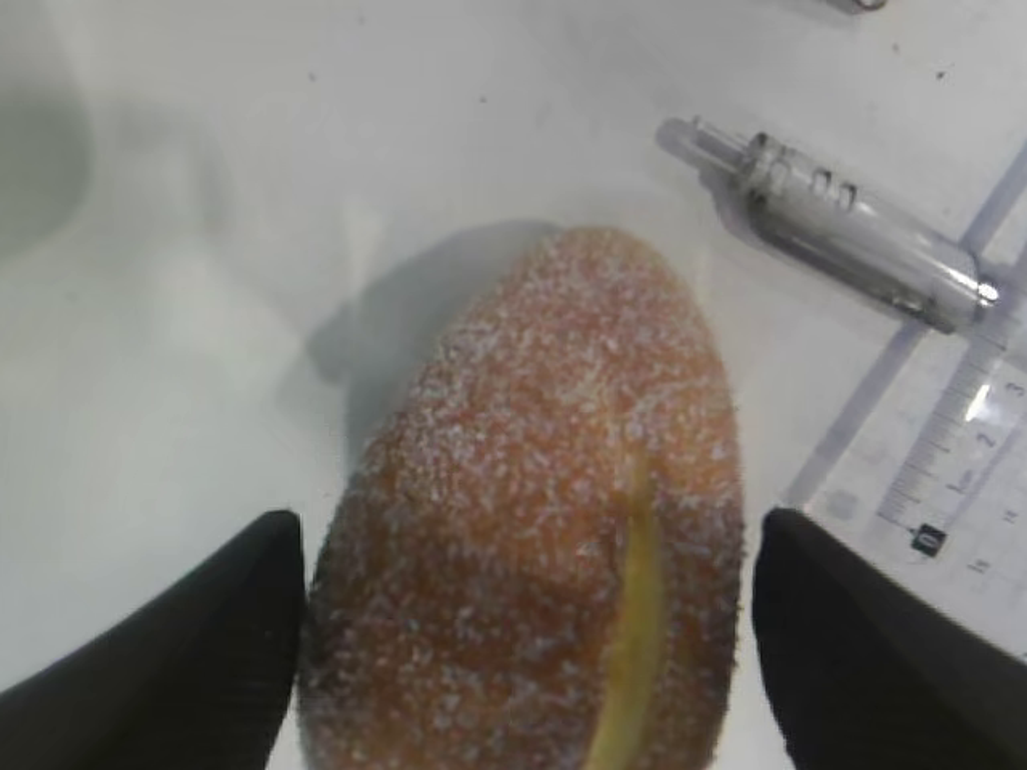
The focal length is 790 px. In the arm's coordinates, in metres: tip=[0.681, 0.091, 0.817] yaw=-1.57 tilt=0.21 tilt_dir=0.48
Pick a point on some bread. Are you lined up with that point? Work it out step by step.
Bread: pixel (538, 515)
Spot straight below the gripper: (529, 566)
Gap right in the image: about 0.002 m
Gap up in the image: about 0.017 m
Image right, in the arm's axes = (cos(yaw), sin(yaw)) = (cos(-1.57), sin(-1.57)) = (0.001, -1.000)
Image up, in the arm's axes = (-sin(yaw), cos(yaw)) = (1.000, 0.001)
Move = gap right * image right + gap up * image up = 0.002 * (0.001, -1.000) + 0.017 * (1.000, 0.001) = (0.017, -0.002) m
Goal = tip + move = (0.681, 0.091) + (0.017, -0.002) = (0.698, 0.089) m
Distance to move = sqrt(0.017^2 + (-0.002)^2) = 0.017 m
Lined up (within 0.02 m)? 0.017 < 0.02, so yes
